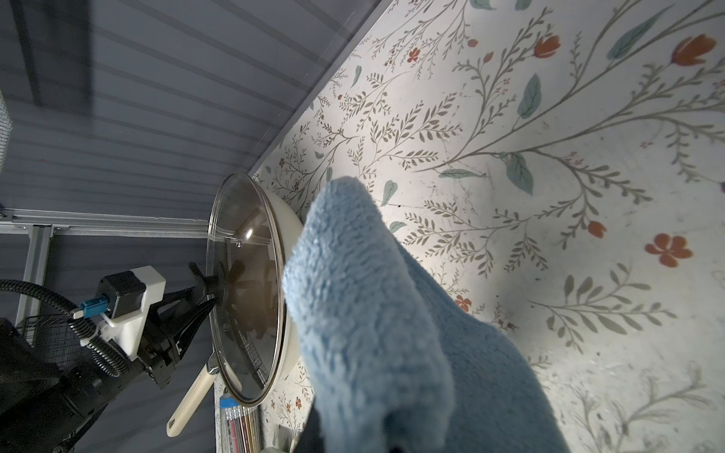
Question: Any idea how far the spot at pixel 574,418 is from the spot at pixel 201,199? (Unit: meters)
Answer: 0.846 m

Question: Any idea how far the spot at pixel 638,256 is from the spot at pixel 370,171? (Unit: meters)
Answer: 0.238 m

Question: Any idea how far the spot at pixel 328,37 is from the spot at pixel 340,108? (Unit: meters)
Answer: 0.104 m

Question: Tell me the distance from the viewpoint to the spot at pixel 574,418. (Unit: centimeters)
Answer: 17.0 cm

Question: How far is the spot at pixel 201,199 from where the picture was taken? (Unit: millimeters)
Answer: 748 mm

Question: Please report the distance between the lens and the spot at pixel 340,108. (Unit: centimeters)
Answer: 36.9 cm

